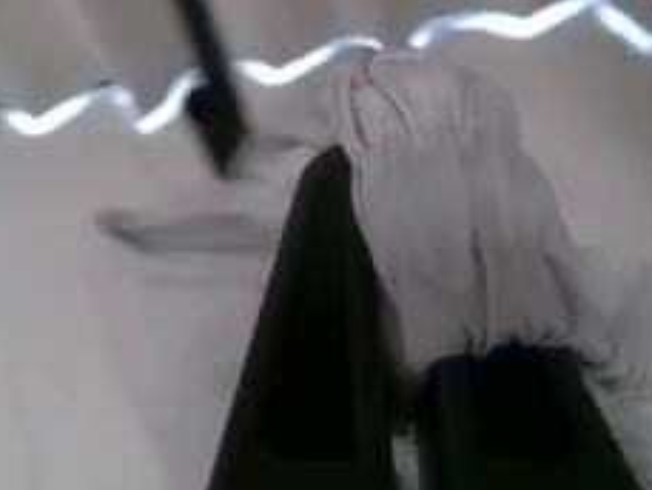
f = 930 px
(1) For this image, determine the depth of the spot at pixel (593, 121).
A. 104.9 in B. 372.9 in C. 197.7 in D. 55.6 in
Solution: D
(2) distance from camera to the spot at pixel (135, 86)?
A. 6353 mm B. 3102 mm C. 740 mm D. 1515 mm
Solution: D
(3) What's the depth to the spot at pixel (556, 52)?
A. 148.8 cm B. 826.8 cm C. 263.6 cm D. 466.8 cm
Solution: A
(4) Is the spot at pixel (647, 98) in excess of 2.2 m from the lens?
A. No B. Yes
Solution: A
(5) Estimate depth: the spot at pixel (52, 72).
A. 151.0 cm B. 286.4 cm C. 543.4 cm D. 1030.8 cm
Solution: A
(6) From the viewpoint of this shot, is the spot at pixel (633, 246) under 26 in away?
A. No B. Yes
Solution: A
